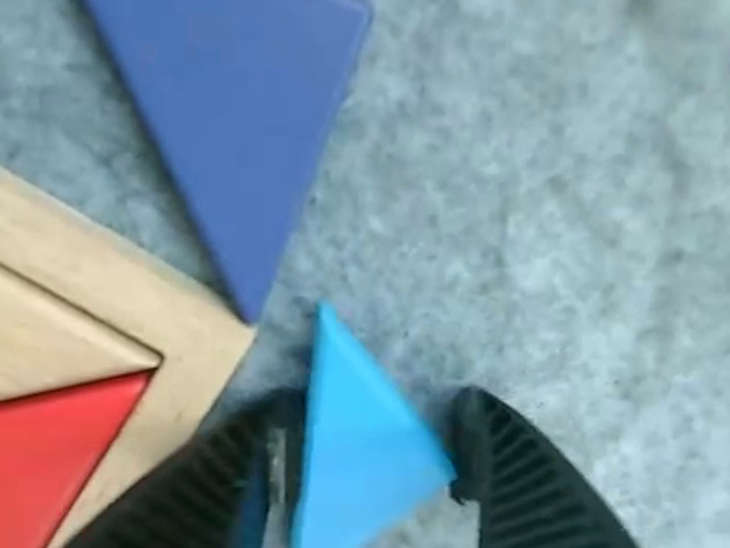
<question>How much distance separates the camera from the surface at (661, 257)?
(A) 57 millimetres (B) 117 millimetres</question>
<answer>(B)</answer>
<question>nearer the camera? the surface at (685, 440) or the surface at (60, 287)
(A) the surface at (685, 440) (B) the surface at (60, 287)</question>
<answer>(B)</answer>
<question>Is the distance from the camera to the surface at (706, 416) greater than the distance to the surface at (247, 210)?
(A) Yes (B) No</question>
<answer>(A)</answer>
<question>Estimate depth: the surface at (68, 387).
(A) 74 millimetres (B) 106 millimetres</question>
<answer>(B)</answer>
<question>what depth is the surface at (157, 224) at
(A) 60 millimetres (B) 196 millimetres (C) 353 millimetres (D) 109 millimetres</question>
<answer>(D)</answer>
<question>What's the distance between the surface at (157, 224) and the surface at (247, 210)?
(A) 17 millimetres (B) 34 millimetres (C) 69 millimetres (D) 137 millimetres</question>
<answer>(A)</answer>
